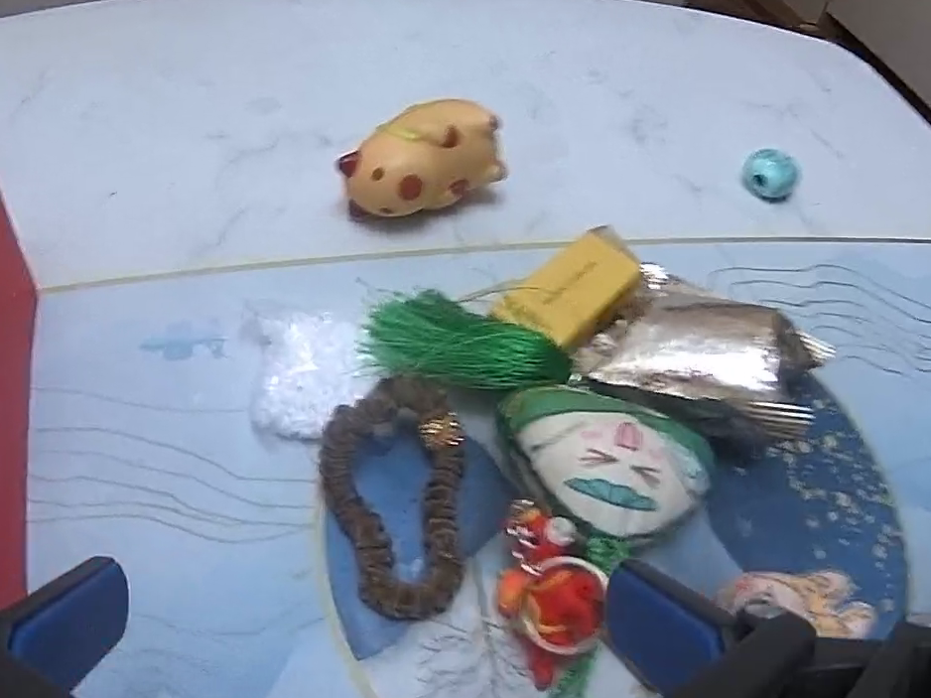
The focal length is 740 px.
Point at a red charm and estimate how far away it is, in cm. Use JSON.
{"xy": [552, 596], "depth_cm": 21.3}
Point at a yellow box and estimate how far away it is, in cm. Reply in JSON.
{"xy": [572, 293], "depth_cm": 27.4}
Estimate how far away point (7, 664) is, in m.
0.076
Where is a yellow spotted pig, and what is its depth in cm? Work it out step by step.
Location: (423, 174)
Edges: (407, 107), (437, 211)
Size in the image = √((437 − 407)² + (211 − 107)²) = 108 px
Real size ≈ 4.9 cm
Depth = focal length × real size ÷ size in the image = 740 × 4.9 ÷ 108 = 33.6 cm
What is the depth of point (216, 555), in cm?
24.0
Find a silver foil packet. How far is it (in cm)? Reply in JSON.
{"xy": [696, 362], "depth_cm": 25.4}
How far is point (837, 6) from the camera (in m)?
1.932
